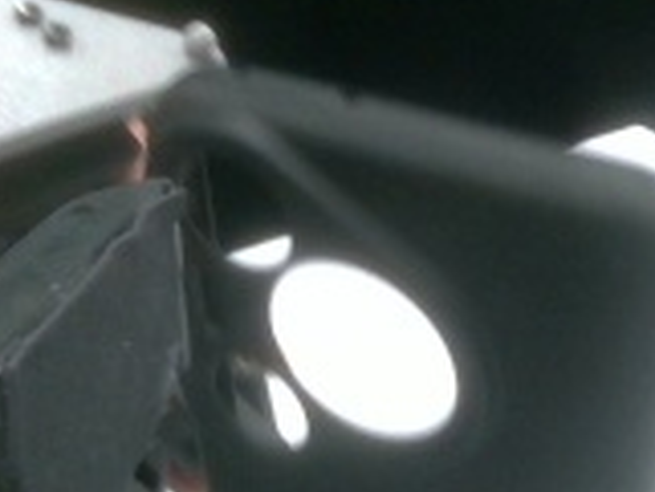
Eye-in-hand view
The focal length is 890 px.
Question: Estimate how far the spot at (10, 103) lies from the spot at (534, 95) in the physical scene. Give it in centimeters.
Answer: 139.9 cm

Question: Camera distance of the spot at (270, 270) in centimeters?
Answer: 14.8 cm

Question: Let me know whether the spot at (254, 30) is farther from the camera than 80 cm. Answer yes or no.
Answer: Yes

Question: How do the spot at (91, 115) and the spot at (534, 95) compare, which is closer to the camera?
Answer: The spot at (91, 115)

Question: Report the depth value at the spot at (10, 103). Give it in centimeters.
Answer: 15.5 cm

